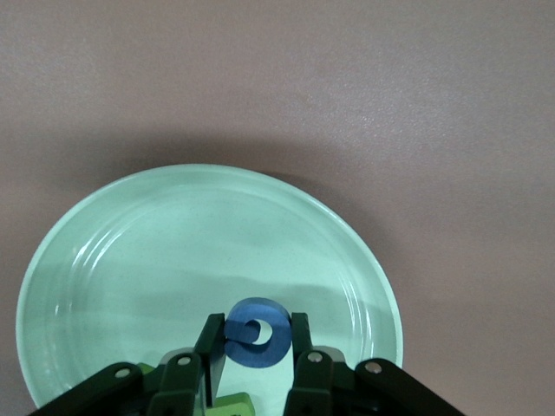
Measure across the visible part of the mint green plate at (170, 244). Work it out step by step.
Real size ≈ 17.2 cm
Edge pixels: (20, 295), (372, 255)
Apparent size = √((372 − 20)² + (295 − 255)²) = 354 px
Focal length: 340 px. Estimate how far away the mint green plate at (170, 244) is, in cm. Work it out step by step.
Distance from the camera = focal length × real size / apparent size = 340 × 17.2 / 354 = 16.5 cm
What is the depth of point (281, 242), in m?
0.179
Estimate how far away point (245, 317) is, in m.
0.149
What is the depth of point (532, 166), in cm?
17.0
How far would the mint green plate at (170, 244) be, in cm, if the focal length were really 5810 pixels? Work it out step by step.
Distance from the camera = focal length × real size / apparent size = 5810 × 17.2 / 354 = 282.3 cm
